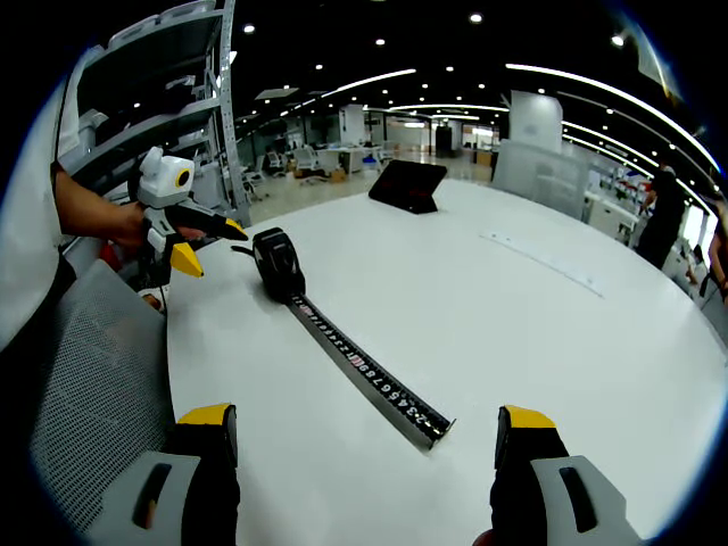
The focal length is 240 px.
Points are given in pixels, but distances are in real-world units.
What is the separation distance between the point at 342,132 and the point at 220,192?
5157 millimetres

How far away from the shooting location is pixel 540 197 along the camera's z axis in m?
0.837

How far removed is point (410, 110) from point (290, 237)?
648.2 centimetres

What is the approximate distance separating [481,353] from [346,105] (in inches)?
257.40

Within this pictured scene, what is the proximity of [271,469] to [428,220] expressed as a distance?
0.503 metres

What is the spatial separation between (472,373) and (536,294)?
18.1cm

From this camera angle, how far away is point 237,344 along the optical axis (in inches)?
9.45

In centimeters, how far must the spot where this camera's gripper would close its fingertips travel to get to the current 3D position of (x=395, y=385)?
7.0

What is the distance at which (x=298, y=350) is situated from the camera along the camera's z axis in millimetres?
235

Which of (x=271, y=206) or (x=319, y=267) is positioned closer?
(x=319, y=267)

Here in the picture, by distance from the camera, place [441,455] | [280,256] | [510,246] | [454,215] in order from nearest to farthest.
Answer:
[441,455] → [280,256] → [510,246] → [454,215]

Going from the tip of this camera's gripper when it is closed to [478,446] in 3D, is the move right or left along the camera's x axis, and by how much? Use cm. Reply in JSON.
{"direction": "right", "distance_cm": 8.3}

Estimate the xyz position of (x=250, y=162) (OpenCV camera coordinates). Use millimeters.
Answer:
(-2862, -3119, 4837)

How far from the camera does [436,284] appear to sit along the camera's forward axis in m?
0.311

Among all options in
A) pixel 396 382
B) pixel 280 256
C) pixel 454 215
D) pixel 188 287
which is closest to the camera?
pixel 396 382

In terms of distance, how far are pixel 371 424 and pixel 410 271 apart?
0.734 feet

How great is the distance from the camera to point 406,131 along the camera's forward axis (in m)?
5.080

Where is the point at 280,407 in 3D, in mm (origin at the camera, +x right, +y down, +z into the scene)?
(-75, 103, 181)

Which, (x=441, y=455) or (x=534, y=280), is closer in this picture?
(x=441, y=455)

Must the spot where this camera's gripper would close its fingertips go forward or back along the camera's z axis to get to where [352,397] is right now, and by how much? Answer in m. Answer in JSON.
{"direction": "forward", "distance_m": 0.065}

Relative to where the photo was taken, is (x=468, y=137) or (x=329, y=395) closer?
(x=329, y=395)

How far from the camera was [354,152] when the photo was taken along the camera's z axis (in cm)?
403.0

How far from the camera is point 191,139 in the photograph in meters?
1.472

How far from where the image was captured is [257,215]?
276.8 centimetres

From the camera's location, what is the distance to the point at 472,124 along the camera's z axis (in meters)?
4.648

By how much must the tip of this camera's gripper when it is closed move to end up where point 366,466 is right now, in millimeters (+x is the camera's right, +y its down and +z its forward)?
(-4, 68, 16)

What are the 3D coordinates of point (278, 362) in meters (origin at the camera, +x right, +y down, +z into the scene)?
(-0.089, 0.074, 0.222)
